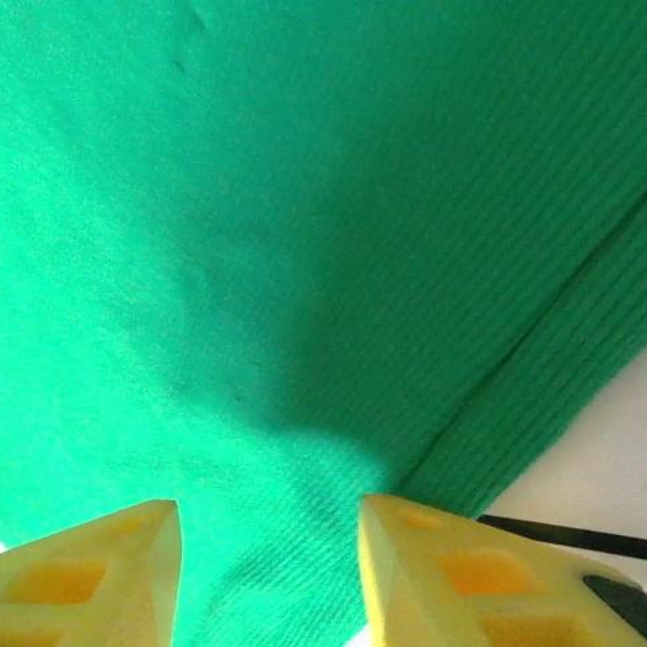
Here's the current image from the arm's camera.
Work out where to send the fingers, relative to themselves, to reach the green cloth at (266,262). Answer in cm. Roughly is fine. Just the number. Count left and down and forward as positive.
(+0, -4, +2)

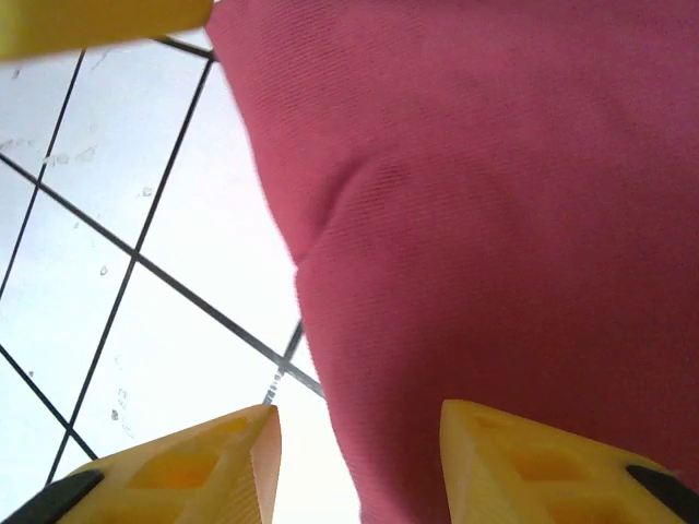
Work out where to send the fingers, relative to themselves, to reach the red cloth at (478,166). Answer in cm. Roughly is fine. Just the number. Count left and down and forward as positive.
(-3, -4, +5)

